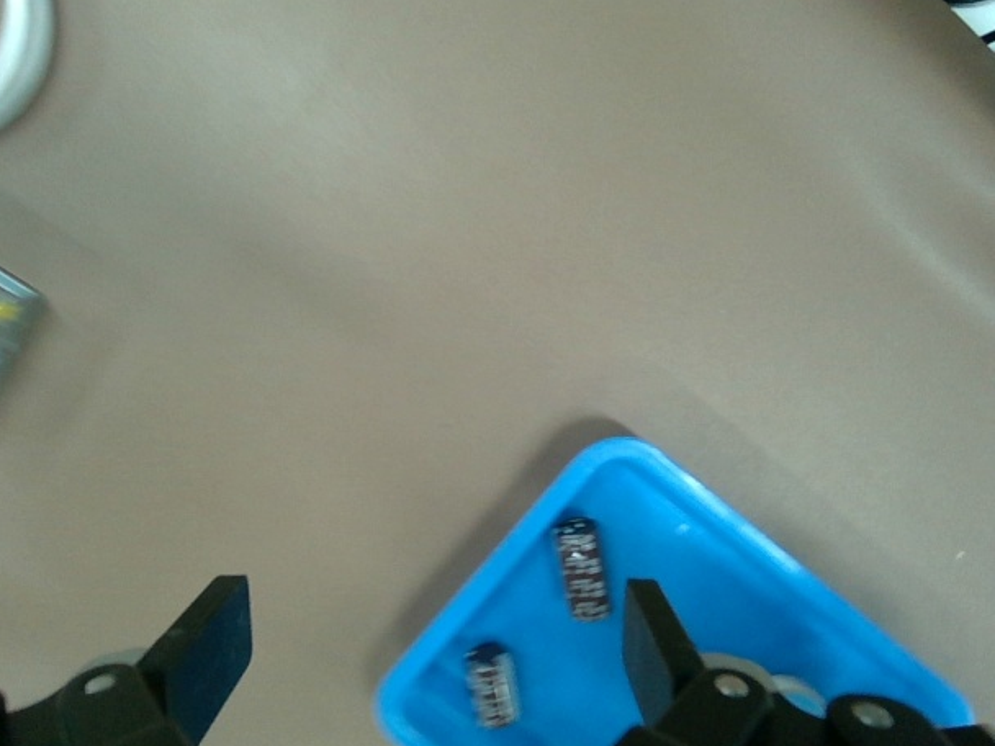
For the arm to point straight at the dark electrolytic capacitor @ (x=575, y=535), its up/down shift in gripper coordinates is 6 centimetres down.
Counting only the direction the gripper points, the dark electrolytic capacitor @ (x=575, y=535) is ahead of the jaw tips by 23 centimetres.
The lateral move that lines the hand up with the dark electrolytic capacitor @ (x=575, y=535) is 7 centimetres to the right.
